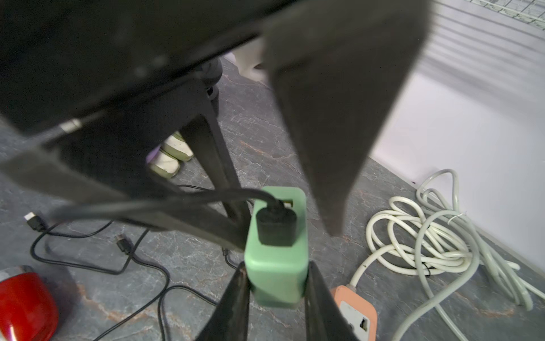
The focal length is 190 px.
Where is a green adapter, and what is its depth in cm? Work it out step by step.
Pixel: (277, 265)
Endpoints: (246, 244), (308, 248)
Span in pixels = √((308 - 246)² + (248 - 244)²) = 62 px
Physical span ≈ 2.5 cm
Distance from the camera = focal length · physical span / span in pixels = 190 · 2.5 / 62 = 7.7 cm
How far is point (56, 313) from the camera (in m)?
0.17
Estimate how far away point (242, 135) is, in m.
0.38
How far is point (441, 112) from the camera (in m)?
0.34
